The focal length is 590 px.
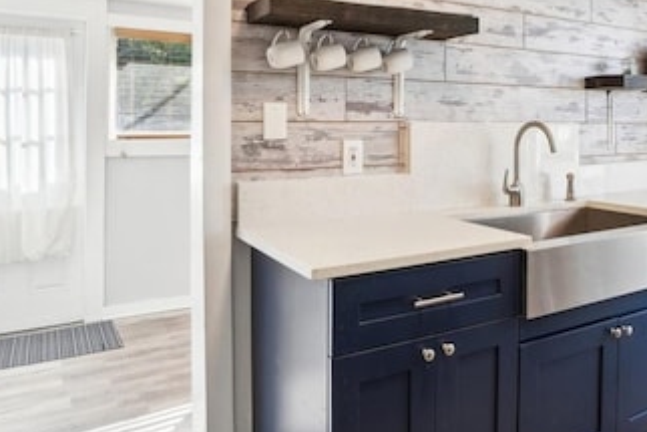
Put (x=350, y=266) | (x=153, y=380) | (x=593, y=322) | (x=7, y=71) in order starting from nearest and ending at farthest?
1. (x=350, y=266)
2. (x=593, y=322)
3. (x=153, y=380)
4. (x=7, y=71)

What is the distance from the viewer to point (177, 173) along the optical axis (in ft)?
14.6

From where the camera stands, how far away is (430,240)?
5.65 ft

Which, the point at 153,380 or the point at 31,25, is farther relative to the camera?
the point at 31,25

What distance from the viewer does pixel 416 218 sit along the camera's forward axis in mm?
2135

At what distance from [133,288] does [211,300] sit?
2.57 m

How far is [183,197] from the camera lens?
14.6 ft

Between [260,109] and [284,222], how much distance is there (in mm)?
392

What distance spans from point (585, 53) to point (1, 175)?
140 inches

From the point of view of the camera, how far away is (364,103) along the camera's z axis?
2.19 metres

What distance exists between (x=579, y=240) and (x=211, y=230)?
1169 mm

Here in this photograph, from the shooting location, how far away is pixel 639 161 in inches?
113

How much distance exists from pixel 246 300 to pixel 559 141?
1530 mm

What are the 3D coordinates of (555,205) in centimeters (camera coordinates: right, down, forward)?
(101, -4, 243)

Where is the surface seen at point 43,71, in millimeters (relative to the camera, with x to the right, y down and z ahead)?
(-1754, -950, 4025)

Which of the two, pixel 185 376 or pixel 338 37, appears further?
pixel 185 376

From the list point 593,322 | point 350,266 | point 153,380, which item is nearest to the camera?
point 350,266

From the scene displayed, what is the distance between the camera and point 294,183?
2.07 m

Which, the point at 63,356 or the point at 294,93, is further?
the point at 63,356

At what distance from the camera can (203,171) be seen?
196 cm

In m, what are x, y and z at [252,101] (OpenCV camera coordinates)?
(-0.23, -0.39, 2.02)

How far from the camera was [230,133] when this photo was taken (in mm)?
1985

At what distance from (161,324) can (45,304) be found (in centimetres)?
73
